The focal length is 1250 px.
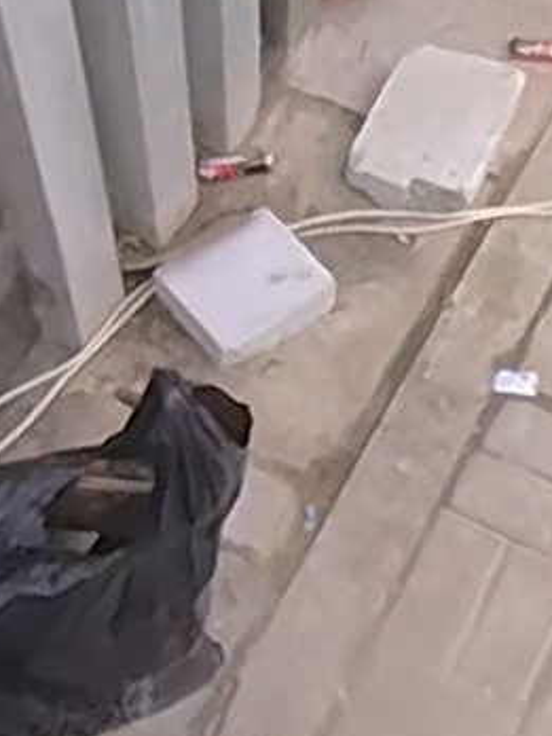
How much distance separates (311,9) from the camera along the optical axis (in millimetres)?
1900

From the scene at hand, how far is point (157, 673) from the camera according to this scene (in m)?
0.732

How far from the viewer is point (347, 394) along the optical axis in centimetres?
169.2

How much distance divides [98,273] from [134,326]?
0.105 meters

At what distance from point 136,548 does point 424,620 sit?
955 mm

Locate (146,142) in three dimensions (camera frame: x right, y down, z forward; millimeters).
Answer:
(-163, -284, 1629)

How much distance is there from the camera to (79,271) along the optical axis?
1.634 m

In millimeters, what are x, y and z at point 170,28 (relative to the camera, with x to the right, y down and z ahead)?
(-124, -398, 1520)

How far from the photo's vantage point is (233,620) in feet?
5.029

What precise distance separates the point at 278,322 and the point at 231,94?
33.7 cm

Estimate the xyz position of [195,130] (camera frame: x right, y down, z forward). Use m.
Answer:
(-0.111, -0.328, 1.776)

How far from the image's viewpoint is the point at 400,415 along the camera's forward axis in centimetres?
167.8

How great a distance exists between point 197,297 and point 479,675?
2.008ft

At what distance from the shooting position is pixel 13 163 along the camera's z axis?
58.69 inches

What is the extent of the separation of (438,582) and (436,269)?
18.34 inches

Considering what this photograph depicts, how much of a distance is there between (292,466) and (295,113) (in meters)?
0.567

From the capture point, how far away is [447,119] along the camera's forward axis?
5.741 ft

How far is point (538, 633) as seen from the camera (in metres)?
1.535
